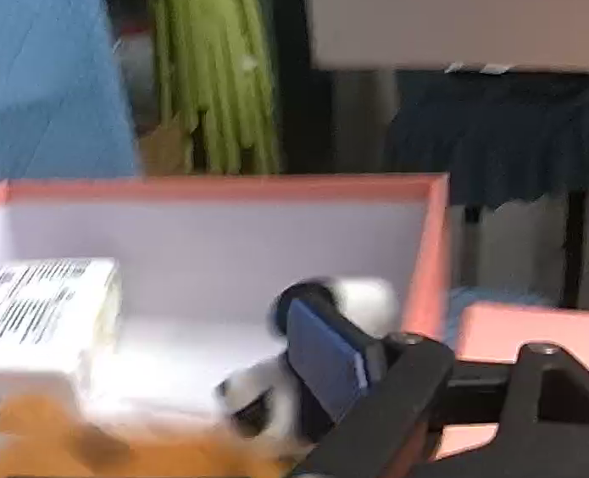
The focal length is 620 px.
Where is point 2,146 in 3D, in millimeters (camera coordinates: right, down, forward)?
(-220, -69, 440)

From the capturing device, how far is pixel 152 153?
144.7 cm

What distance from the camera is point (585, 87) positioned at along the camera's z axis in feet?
3.73

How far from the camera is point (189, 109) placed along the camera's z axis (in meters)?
1.81

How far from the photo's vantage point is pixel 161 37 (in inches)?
71.22

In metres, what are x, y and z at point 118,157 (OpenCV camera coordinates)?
(-0.159, -0.074, 0.554)

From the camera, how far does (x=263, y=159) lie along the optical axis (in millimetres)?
1954

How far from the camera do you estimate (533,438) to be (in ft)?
0.23

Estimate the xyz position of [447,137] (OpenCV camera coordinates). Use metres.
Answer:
(0.306, -0.187, 1.208)

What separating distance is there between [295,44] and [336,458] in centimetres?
63.0

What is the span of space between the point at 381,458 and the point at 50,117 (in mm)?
477

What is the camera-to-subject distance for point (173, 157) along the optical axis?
1.57 metres

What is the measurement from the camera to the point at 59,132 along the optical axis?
49.0cm

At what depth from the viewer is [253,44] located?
5.989ft
